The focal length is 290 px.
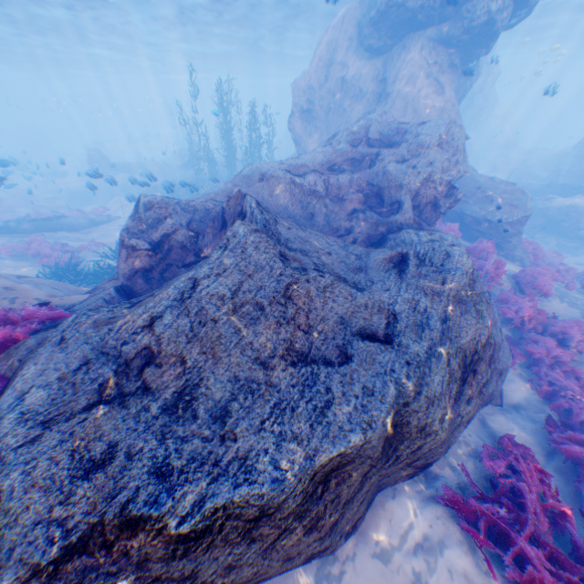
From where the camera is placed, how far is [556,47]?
22516mm

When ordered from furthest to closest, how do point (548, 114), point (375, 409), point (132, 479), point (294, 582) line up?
point (548, 114)
point (294, 582)
point (375, 409)
point (132, 479)

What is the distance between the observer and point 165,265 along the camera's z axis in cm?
696

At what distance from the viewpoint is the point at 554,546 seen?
150 inches

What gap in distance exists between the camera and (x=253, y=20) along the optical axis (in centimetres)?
2480

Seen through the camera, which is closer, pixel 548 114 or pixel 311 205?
pixel 311 205

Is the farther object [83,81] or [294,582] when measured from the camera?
[83,81]

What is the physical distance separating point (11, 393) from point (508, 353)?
29.2 ft

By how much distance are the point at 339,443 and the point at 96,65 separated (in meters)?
58.2

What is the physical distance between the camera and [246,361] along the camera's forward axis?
3.48 metres

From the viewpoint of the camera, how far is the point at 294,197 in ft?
29.6

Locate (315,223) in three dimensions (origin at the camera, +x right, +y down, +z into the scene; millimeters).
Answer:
(700, -2074, 8789)

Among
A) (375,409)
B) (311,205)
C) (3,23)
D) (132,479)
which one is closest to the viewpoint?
(132,479)

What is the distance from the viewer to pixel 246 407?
3.08 m

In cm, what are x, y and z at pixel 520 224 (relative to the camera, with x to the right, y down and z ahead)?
(942, -276, 1203)

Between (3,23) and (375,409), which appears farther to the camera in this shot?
(3,23)

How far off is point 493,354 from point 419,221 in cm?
451

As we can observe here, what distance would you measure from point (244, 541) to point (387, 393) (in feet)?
6.44

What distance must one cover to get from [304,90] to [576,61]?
223 ft

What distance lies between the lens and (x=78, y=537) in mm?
2244

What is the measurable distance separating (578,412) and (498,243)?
840 cm

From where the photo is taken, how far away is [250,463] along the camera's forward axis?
263cm

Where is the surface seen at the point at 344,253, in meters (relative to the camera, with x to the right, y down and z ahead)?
(1.11, -0.82, 6.19)
